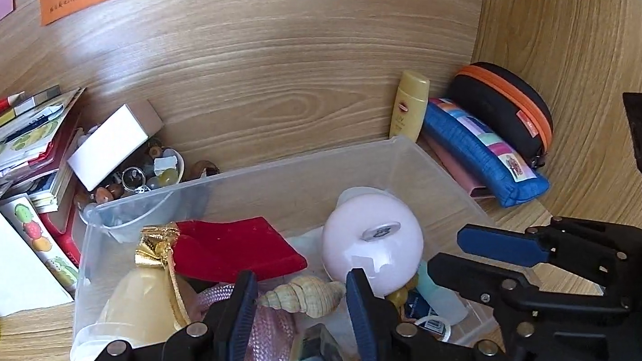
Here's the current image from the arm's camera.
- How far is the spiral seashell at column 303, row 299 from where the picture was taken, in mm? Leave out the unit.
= 123
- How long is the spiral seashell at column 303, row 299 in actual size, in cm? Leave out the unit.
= 3.2
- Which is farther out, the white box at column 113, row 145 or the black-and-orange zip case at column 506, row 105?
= black-and-orange zip case
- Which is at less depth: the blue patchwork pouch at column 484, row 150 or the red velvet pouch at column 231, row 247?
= red velvet pouch
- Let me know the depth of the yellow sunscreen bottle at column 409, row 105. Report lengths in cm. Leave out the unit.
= 29.7
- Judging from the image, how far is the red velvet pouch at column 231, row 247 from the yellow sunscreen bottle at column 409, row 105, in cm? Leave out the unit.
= 26.3
